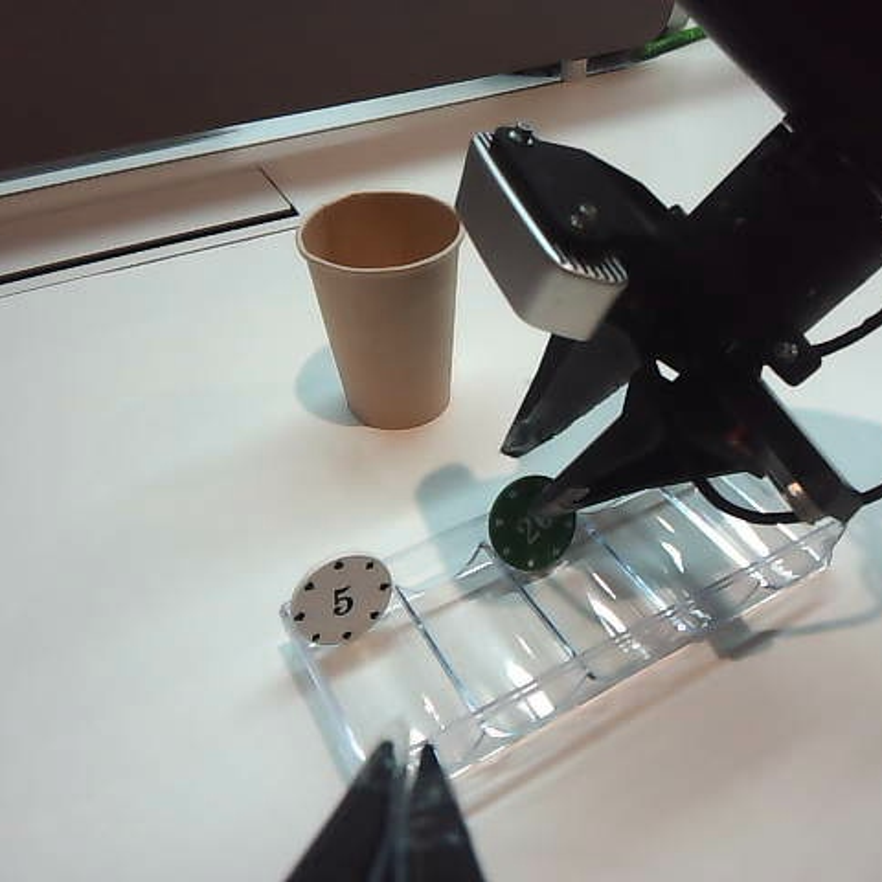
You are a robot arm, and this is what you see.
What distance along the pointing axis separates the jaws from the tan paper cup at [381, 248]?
33.5 cm.
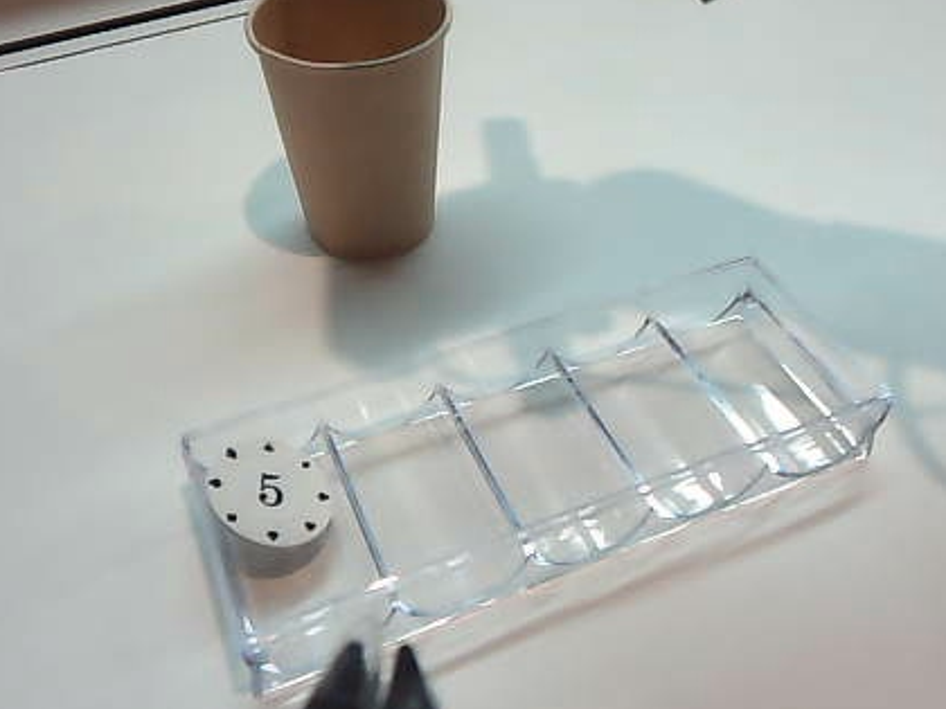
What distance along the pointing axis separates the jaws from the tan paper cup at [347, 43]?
33.9 cm.
